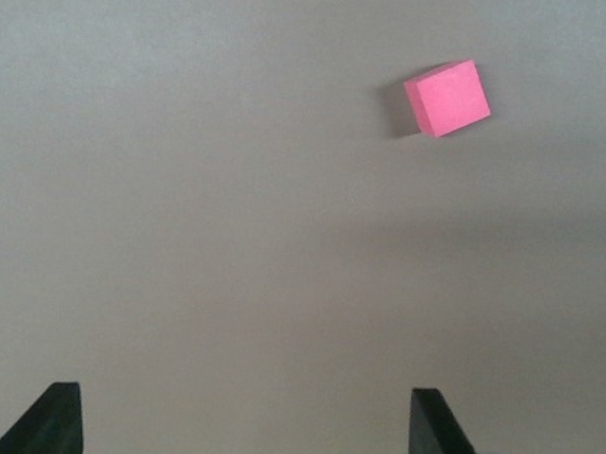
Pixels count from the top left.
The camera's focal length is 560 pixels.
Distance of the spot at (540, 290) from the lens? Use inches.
approx. 26.6 in
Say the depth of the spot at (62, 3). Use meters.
approx. 0.578 m
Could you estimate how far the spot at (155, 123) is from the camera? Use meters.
approx. 0.613 m
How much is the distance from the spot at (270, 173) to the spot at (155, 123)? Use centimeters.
approx. 14.0 cm
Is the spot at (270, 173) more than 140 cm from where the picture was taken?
nope
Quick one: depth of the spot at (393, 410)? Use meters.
approx. 0.711 m
